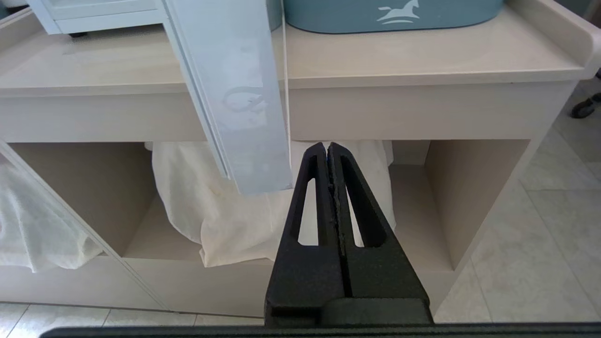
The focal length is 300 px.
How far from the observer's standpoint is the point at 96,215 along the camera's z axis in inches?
27.65

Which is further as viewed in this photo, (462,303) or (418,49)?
(462,303)

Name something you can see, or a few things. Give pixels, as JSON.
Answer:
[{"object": "door", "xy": [235, 94]}]

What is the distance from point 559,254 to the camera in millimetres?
1115

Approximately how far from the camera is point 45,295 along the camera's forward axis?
1.050 m

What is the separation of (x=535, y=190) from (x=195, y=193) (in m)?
1.385

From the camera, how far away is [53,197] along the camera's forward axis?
2.010ft

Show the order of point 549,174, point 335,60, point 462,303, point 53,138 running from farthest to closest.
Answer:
point 549,174
point 462,303
point 53,138
point 335,60

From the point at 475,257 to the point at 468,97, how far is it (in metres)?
0.973

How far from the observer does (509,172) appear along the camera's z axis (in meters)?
0.466

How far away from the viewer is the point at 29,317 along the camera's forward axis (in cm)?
110.6

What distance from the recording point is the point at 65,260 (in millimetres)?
801

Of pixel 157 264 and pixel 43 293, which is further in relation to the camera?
pixel 43 293

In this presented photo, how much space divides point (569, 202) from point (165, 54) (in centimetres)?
157.6

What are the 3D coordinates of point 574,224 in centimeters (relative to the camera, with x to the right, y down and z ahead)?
(108.3, 21.9, 118.7)

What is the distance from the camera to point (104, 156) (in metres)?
0.723

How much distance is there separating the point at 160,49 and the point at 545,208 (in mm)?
1488

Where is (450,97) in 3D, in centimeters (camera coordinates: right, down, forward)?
(18.1, -8.6, 36.4)
